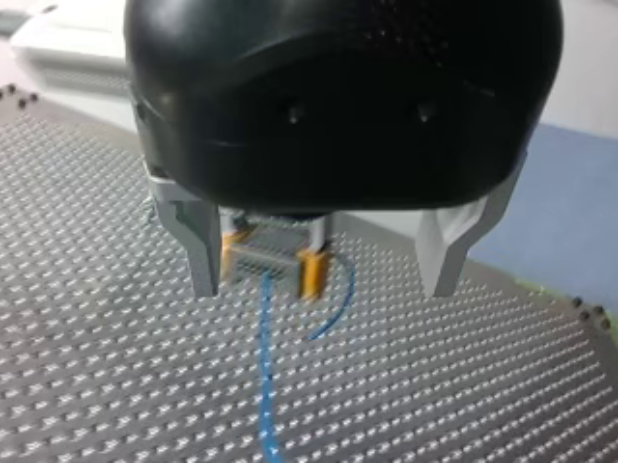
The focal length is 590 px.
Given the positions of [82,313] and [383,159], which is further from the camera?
[82,313]

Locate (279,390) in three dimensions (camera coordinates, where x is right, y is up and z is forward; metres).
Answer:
(-0.023, -0.123, 0.448)

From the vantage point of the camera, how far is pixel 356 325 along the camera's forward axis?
0.560 m

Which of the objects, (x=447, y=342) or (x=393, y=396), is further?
(x=447, y=342)

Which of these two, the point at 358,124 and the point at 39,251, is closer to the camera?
the point at 358,124

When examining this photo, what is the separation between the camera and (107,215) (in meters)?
0.568

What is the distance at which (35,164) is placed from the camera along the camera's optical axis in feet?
1.967

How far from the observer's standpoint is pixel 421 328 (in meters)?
0.595

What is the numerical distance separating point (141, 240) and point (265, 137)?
1.618 ft

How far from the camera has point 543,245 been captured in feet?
3.456

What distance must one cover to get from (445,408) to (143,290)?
0.274m

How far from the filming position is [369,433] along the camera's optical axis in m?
0.449

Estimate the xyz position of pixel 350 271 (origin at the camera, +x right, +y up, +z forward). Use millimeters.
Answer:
(45, -43, 645)

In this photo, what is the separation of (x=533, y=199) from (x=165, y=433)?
2.930ft

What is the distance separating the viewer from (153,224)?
1.913ft

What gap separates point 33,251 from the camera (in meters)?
0.481

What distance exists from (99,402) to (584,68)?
1068 mm

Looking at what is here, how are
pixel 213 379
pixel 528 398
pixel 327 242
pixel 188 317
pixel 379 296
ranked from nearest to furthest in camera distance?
pixel 327 242, pixel 213 379, pixel 188 317, pixel 528 398, pixel 379 296

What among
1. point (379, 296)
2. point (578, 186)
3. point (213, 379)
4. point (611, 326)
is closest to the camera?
point (213, 379)

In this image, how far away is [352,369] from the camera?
0.501 meters

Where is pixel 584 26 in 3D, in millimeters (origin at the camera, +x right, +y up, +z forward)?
(487, 365, 1086)

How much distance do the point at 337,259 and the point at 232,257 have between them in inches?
13.32

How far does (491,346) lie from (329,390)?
0.227m
